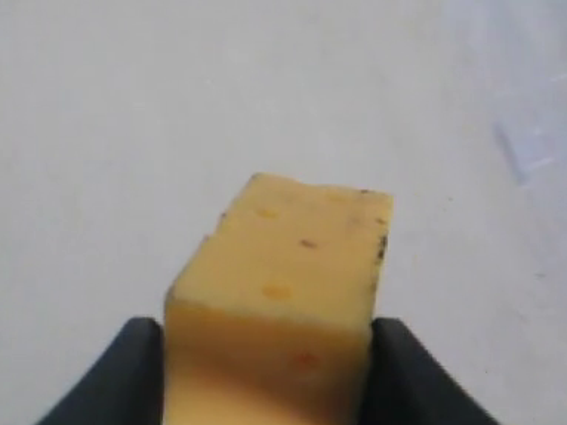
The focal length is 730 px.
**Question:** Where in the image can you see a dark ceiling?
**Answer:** dark ceiling not found

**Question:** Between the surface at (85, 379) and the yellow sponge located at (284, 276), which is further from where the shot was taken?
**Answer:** the yellow sponge located at (284, 276)

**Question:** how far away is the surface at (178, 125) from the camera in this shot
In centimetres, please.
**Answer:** around 44.9 centimeters

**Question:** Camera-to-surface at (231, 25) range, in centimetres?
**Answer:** around 48.5 centimeters

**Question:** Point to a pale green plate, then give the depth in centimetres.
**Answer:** not in view

